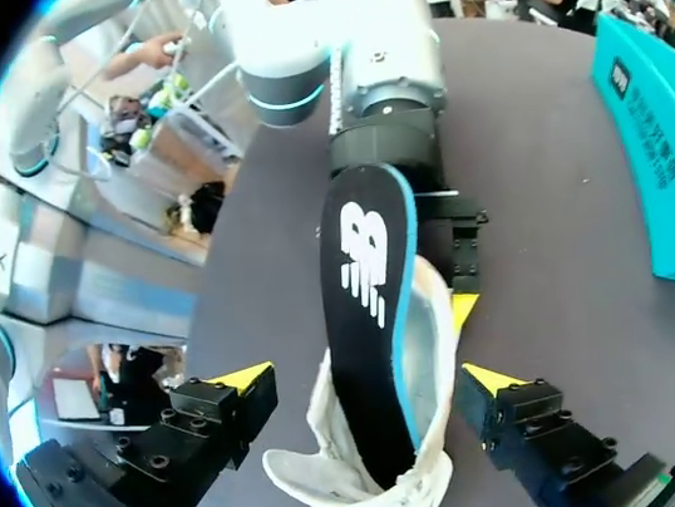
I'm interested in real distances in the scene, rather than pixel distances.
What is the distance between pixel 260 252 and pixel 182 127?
5.945ft

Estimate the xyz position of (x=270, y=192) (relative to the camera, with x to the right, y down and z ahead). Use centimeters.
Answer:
(-10.7, -9.6, 40.2)

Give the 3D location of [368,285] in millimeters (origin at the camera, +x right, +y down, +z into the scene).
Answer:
(14, 15, 121)

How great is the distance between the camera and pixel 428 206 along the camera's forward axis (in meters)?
0.190

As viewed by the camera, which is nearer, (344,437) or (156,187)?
(344,437)

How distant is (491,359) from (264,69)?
1.155ft

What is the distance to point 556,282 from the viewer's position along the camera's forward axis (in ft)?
0.608

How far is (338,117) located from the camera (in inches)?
8.76

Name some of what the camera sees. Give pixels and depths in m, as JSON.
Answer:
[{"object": "insole", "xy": [368, 289], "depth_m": 0.121}]

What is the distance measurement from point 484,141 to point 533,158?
0.213 feet

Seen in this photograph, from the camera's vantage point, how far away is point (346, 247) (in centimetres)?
13.1

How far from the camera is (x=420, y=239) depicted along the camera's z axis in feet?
0.868

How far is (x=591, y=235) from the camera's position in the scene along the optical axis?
0.176m

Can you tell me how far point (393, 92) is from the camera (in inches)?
7.04

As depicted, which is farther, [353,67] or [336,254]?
[353,67]

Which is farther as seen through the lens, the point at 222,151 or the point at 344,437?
the point at 222,151

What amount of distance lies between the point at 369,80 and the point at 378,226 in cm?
14.1

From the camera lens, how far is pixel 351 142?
0.474ft
